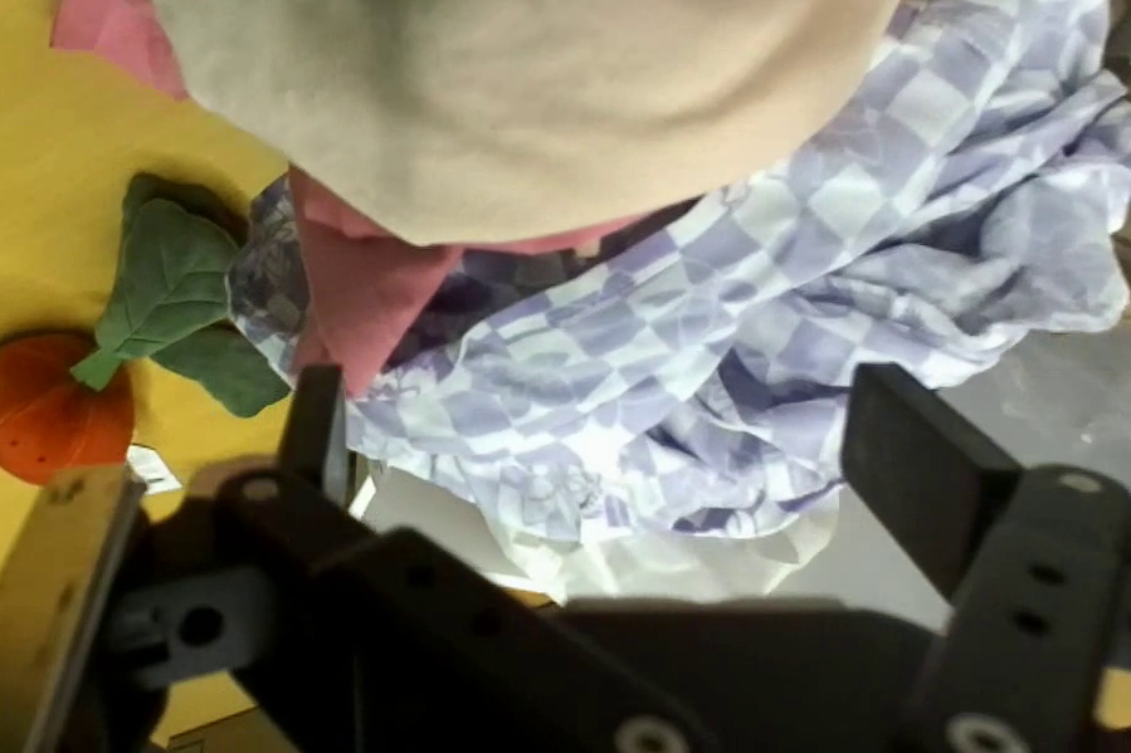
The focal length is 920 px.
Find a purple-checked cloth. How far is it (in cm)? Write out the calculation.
Position in the image: (607, 396)
Endpoints: (453, 492), (1121, 97)
Size in pixels = sqrt((1121 - 453)^2 + (492 - 97)^2) = 776 px
True size: about 22.0 cm
Depth = focal length * true size / size in pixels = 920 * 22.0 / 776 = 26.1 cm
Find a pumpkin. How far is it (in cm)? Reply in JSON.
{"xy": [53, 424], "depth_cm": 44.6}
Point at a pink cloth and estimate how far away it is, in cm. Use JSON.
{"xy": [103, 25], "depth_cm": 36.6}
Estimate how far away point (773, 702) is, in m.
0.081
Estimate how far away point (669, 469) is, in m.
0.272
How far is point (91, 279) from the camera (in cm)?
45.8
